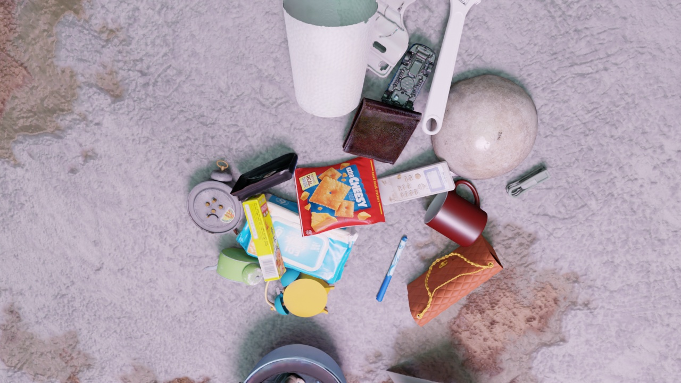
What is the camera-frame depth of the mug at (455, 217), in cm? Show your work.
Edge pixels: (471, 183), (440, 233)
True size parallel to the image plane ~ 10.3 cm
Size in pixels = sqrt((471 - 440)**2 + (233 - 183)**2) = 59 px
Focal length ~ 490 px
Distance = focal length * true size / size in pixels = 490 * 10.3 / 59 = 85.5 cm
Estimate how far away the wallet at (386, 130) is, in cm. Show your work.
Edge pixels: (352, 122), (410, 137)
True size parallel to the image plane ~ 9.9 cm
Size in pixels = sqrt((410 - 352)**2 + (137 - 122)**2) = 60 px
Distance = focal length * true size / size in pixels = 490 * 9.9 / 60 = 80.8 cm
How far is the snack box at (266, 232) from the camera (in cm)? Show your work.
Edge pixels: (252, 196), (275, 280)
True size parallel to the image plane ~ 15.0 cm
Size in pixels = sqrt((275 - 252)**2 + (280 - 196)**2) = 87 px
Distance = focal length * true size / size in pixels = 490 * 15.0 / 87 = 84.5 cm
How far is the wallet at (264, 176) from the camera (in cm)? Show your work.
Edge pixels: (230, 193), (297, 161)
True size parallel to the image plane ~ 12.9 cm
Size in pixels = sqrt((297 - 230)**2 + (193 - 161)**2) = 74 px
Distance = focal length * true size / size in pixels = 490 * 12.9 / 74 = 85.4 cm
